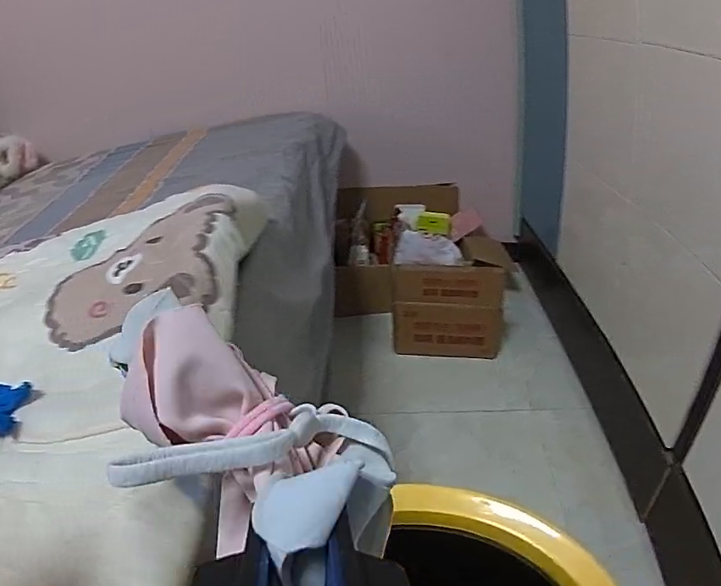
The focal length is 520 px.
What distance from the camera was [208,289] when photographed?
1.351 ft

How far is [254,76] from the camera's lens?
1.55 meters

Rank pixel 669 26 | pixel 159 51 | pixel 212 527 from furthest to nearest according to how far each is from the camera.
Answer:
pixel 159 51 → pixel 669 26 → pixel 212 527

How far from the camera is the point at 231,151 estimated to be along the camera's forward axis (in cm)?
122.5

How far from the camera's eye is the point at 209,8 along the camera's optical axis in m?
1.43

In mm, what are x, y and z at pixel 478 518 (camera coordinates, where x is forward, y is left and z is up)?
(301, -78, -139)

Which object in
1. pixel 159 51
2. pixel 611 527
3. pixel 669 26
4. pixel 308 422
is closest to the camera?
pixel 308 422

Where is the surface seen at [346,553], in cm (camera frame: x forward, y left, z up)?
(9.1, 0.2, -5.0)

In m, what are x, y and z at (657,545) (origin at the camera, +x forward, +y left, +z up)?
(0.772, -0.571, -0.433)

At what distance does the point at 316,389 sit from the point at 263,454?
64.6cm

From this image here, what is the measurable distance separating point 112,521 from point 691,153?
0.89 metres

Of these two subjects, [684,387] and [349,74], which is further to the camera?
[349,74]

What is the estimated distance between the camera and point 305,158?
1.18 m

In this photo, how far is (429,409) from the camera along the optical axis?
1.19 m

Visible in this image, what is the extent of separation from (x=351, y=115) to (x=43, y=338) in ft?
4.52

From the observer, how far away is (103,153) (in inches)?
60.25

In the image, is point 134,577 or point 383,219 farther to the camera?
point 383,219

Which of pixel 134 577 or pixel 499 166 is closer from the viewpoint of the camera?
pixel 134 577

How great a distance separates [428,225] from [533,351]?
540 mm

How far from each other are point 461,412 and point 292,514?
1.13 meters

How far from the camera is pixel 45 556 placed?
0.22 metres

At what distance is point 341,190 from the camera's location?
1701 mm

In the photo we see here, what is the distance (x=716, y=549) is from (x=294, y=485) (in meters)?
0.81
